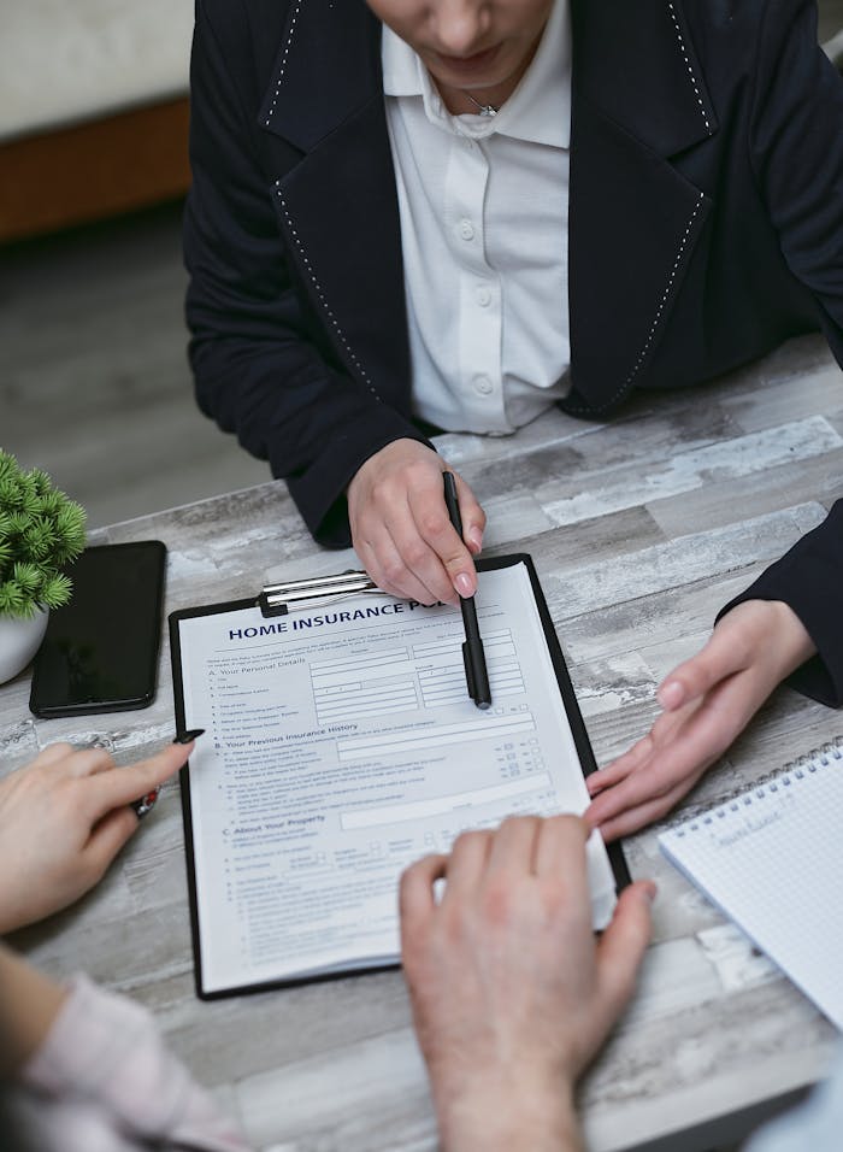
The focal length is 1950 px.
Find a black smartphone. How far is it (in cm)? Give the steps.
Pixel: (104, 634)
Edges: (69, 715), (145, 540)
Size in pixels = √((145 − 69)² + (715 − 540)²) = 191 px
Physical size ≈ 11.6 cm
Distance from the camera = focal length × physical size / size in pixels = 1950 × 11.6 / 191 = 118.4 cm
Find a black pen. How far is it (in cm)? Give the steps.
Pixel: (467, 617)
Edges: (448, 472), (482, 706)
Size in pixels = √((482 − 448)² + (706 − 472)²) = 236 px
Physical size ≈ 13.5 cm
Distance from the camera = focal length × physical size / size in pixels = 1950 × 13.5 / 236 = 111.5 cm
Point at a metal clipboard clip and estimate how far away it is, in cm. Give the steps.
Pixel: (312, 591)
Edges: (258, 601), (372, 580)
Size in pixels = √((372 − 258)² + (601 − 580)²) = 116 px
Physical size ≈ 7.1 cm
Distance from the camera = focal length × physical size / size in pixels = 1950 × 7.1 / 116 = 119.4 cm
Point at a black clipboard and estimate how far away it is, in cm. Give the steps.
Pixel: (328, 592)
Edges: (187, 856), (541, 588)
Size in pixels = √((541 − 187)² + (856 − 588)²) = 444 px
Physical size ≈ 27.0 cm
Distance from the camera = focal length × physical size / size in pixels = 1950 × 27.0 / 444 = 118.6 cm
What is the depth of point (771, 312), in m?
1.316
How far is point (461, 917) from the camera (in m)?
0.979
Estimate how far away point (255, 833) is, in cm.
106.6
